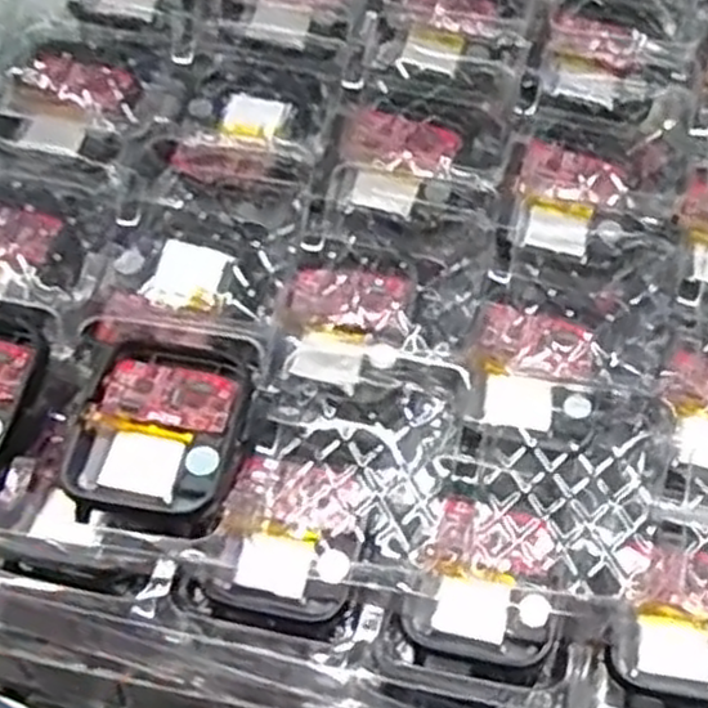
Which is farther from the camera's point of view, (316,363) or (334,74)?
(334,74)

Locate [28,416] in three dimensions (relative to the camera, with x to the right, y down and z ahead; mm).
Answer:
(-75, 16, 227)

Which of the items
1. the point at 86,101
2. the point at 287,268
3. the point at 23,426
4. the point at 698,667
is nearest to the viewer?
the point at 698,667

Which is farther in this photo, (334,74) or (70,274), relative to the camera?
(334,74)

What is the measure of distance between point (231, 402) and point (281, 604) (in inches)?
1.97

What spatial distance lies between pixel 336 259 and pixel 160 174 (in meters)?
0.06

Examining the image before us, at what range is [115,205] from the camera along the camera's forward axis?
0.26 m

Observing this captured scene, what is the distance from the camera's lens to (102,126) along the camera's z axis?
0.914ft

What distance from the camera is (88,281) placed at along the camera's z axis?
25.1cm

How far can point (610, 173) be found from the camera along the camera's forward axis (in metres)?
0.26

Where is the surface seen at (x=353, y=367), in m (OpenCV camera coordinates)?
(0.001, 0.004, 0.239)

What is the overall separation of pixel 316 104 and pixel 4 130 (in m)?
0.09

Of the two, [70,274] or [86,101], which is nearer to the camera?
[70,274]

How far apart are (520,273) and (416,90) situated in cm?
7.0

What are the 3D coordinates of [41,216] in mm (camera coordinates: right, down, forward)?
(-81, -34, 263)

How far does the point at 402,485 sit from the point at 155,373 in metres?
0.07

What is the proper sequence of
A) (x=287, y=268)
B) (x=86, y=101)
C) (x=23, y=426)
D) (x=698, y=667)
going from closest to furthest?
(x=698, y=667) < (x=23, y=426) < (x=287, y=268) < (x=86, y=101)

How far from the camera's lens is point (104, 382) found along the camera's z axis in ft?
0.75

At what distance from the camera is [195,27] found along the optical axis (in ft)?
0.95

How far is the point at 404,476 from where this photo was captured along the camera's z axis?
0.22 m

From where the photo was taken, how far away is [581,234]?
25.8 centimetres

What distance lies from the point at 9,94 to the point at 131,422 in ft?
0.36

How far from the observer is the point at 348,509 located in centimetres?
21.8
